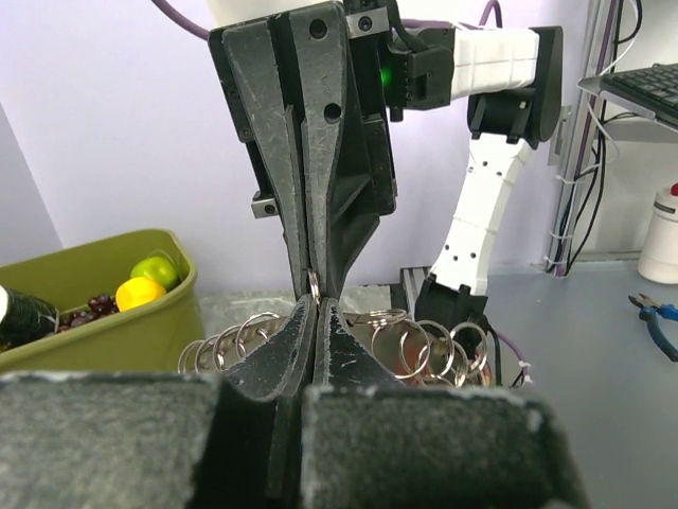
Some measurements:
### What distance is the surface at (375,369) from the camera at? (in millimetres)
~84 mm

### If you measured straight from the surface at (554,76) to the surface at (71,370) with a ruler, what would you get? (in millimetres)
~655 mm

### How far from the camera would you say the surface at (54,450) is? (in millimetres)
~31 mm

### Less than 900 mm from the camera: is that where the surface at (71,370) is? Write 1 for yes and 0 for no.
1

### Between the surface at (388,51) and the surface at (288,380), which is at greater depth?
the surface at (388,51)

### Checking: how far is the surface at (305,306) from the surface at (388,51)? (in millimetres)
~213 mm

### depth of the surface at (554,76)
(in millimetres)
~444 mm

